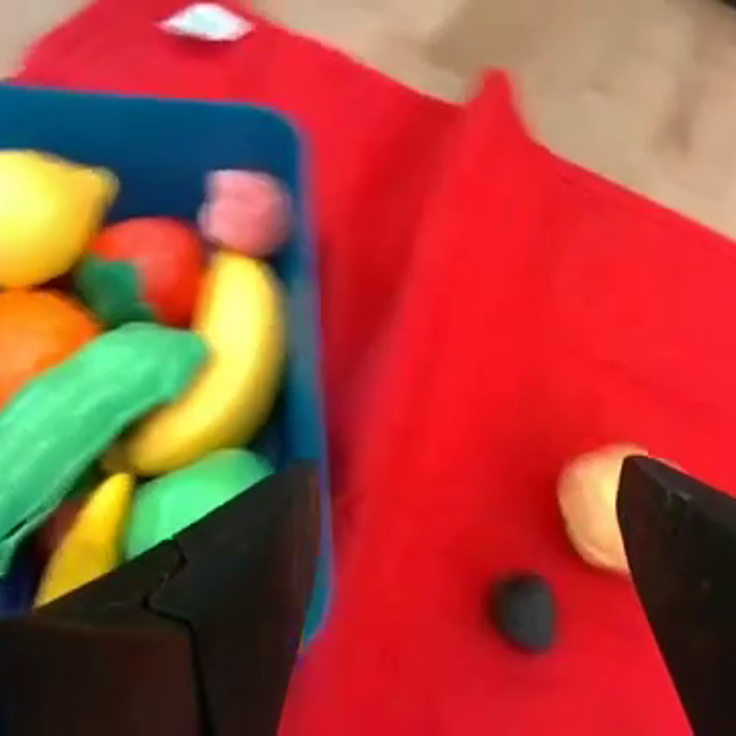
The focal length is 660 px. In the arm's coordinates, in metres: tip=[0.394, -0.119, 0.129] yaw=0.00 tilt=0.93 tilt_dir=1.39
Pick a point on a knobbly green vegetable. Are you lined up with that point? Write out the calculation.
Knobbly green vegetable: pixel (58, 442)
Spot straight below the gripper: (328, 639)
Error right in the image ~ -0.085 m
Error up in the image ~ 0.038 m
Image right, in the arm's axes = (cos(yaw), sin(yaw)) = (cos(0.00), sin(0.00)) = (1.000, 0.000)
Image up, in the arm's axes = (-sin(yaw), cos(yaw)) = (0.000, 1.000)
Move = error right * image right + error up * image up = -0.085 * (1.000, 0.000) + 0.038 * (0.000, 1.000) = (-0.085, 0.038) m
Target = tip + move = (0.394, -0.119) + (-0.085, 0.038) = (0.309, -0.081) m
Distance to move = sqrt((-0.085)**2 + 0.038**2) = 0.093 m
Lined up (within 0.02 m)? 0.093 >= 0.02, so no
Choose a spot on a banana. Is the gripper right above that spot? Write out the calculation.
Banana: pixel (223, 369)
Spot straight below the gripper: (328, 639)
Error right in the image ~ -0.045 m
Error up in the image ~ 0.076 m
Image right, in the arm's axes = (cos(yaw), sin(yaw)) = (cos(0.00), sin(0.00)) = (1.000, 0.000)
Image up, in the arm's axes = (-sin(yaw), cos(yaw)) = (0.000, 1.000)
Move = error right * image right + error up * image up = -0.045 * (1.000, 0.000) + 0.076 * (0.000, 1.000) = (-0.045, 0.076) m
Target = tip + move = (0.394, -0.119) + (-0.045, 0.076) = (0.349, -0.043) m
Distance to move = sqrt((-0.045)**2 + 0.076**2) = 0.088 m
Lined up (within 0.02 m)? 0.088 >= 0.02, so no
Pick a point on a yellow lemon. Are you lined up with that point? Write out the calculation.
Yellow lemon: pixel (9, 215)
Spot straight below the gripper: (328, 639)
Error right in the image ~ -0.116 m
Error up in the image ~ 0.109 m
Image right, in the arm's axes = (cos(yaw), sin(yaw)) = (cos(0.00), sin(0.00)) = (1.000, 0.000)
Image up, in the arm's axes = (-sin(yaw), cos(yaw)) = (0.000, 1.000)
Move = error right * image right + error up * image up = -0.116 * (1.000, 0.000) + 0.109 * (0.000, 1.000) = (-0.116, 0.109) m
Target = tip + move = (0.394, -0.119) + (-0.116, 0.109) = (0.278, -0.010) m
Distance to move = sqrt((-0.116)**2 + 0.109**2) = 0.159 m
Lined up (within 0.02 m)? 0.159 >= 0.02, so no
